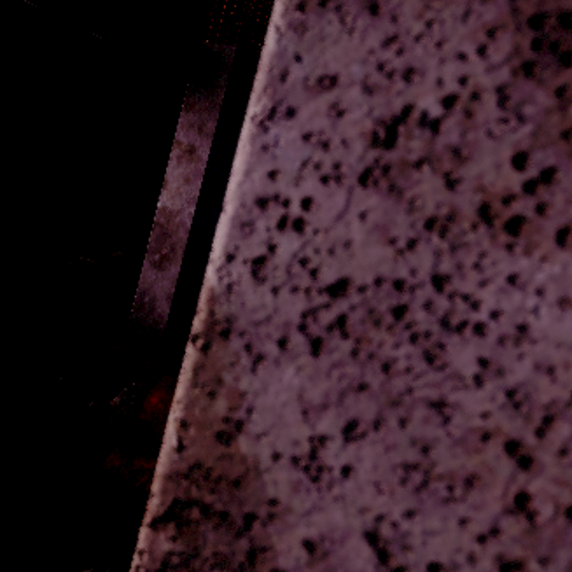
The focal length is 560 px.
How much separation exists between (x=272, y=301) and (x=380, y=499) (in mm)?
114

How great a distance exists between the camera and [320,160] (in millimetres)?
292

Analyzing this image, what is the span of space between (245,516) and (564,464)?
169 mm

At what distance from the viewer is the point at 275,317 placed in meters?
0.31

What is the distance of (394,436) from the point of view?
27 centimetres

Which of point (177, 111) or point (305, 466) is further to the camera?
point (177, 111)

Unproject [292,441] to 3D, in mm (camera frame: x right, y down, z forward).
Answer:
(5, 81, 301)

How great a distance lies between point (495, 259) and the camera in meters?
0.25

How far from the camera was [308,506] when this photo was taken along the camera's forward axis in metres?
0.30

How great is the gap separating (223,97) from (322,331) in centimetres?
680

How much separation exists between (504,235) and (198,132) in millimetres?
6949

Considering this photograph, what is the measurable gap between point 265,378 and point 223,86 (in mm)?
6835

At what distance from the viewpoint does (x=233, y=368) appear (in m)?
0.32

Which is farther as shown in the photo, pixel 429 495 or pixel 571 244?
pixel 429 495

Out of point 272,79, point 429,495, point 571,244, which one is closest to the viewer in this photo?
point 571,244

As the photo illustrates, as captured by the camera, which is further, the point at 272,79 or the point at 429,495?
the point at 272,79

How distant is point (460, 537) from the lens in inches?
10.0

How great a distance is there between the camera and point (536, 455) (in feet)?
0.78

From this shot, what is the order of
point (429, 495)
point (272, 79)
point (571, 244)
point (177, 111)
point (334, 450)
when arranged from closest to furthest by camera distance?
1. point (571, 244)
2. point (429, 495)
3. point (334, 450)
4. point (272, 79)
5. point (177, 111)

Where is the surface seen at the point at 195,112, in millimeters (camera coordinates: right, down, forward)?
(-1095, -2137, 6870)

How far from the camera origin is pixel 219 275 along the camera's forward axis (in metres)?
0.33

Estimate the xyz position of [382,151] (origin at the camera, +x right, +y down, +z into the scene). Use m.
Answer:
(0.05, -0.07, 0.27)

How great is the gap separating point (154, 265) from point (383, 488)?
7.12 meters
